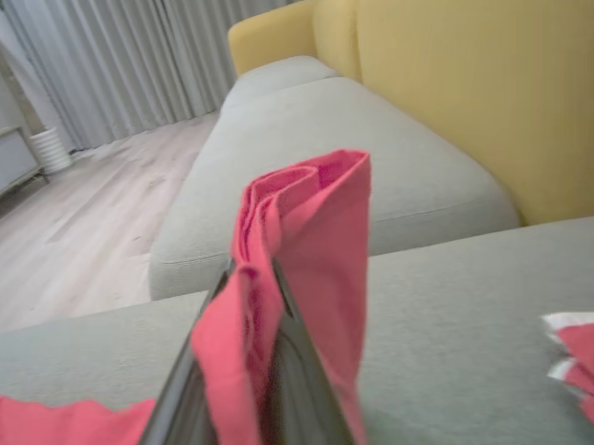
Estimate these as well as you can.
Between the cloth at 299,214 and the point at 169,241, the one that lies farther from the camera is the point at 169,241.
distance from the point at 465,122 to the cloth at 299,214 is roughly six hundred eight millimetres
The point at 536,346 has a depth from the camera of two hundred thirty millimetres.
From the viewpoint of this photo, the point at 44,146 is two thousand six hundred eighteen millimetres away.
